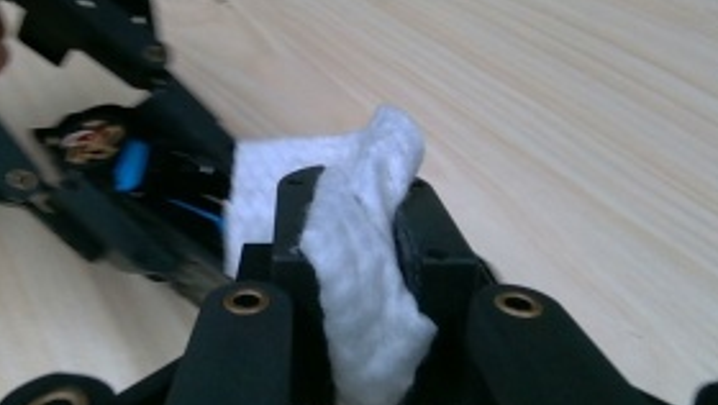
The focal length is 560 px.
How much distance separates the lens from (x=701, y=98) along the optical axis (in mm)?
238

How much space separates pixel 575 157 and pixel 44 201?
186 mm

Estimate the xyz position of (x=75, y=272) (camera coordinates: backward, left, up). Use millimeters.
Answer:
(-201, 107, -27)

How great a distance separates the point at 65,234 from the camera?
14.6 cm

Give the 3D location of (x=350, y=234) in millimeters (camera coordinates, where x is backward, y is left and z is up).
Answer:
(-81, 2, -5)

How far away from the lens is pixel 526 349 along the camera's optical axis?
0.210 feet

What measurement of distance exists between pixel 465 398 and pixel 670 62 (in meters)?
0.232

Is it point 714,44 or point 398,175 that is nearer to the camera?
point 398,175

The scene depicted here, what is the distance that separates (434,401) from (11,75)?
0.979 feet

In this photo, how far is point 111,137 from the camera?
6.26 inches

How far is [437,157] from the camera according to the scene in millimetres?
227

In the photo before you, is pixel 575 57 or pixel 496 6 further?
pixel 496 6

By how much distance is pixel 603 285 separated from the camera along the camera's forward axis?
0.622ft

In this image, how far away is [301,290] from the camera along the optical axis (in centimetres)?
7.6

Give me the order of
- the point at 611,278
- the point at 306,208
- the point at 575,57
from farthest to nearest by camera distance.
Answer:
the point at 575,57
the point at 611,278
the point at 306,208

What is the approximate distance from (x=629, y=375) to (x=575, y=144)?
9.1cm

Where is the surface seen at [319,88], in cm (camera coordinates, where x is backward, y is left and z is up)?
(-25.8, 1.9, 5.3)

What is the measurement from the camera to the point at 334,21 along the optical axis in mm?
289

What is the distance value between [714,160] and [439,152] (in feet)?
0.320

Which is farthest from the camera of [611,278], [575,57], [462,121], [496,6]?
[496,6]

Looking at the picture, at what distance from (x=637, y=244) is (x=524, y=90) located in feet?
0.270

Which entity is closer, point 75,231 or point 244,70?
point 75,231

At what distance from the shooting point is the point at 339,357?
0.253 ft
